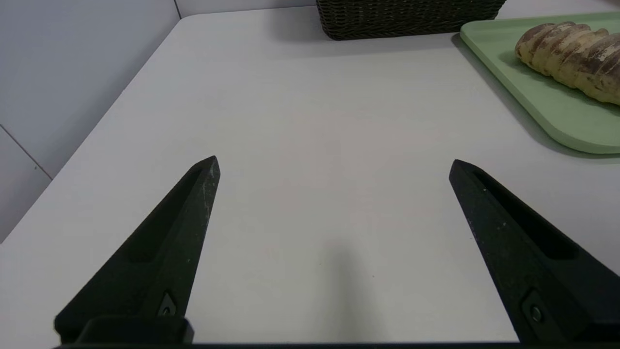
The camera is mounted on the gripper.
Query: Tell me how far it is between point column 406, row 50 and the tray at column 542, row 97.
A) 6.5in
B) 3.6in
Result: A) 6.5in
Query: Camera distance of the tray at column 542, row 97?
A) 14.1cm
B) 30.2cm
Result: B) 30.2cm
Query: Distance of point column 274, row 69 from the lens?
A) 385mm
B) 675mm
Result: A) 385mm
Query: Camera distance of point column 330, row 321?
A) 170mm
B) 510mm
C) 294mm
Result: A) 170mm
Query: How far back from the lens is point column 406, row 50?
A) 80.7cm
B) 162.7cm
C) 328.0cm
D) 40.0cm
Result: D) 40.0cm
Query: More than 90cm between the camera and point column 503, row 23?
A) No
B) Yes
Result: A) No
